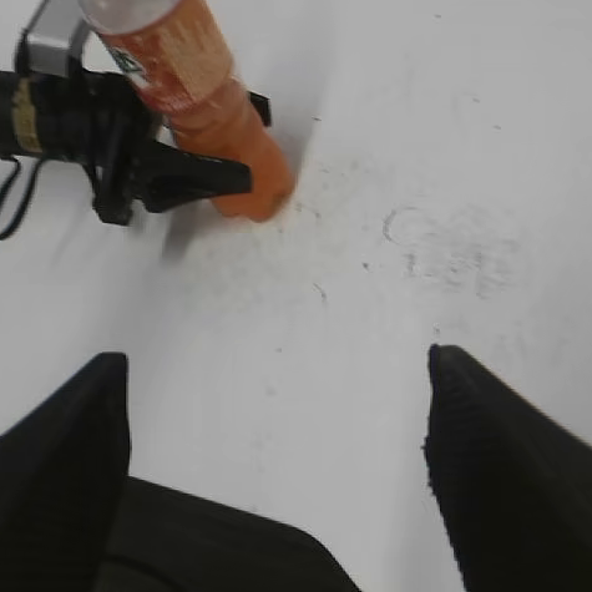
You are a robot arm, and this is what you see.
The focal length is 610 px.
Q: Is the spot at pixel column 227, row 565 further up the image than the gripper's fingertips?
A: no
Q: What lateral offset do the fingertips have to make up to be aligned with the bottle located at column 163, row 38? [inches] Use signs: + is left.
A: 2.1
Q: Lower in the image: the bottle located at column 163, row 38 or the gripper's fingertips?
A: the gripper's fingertips
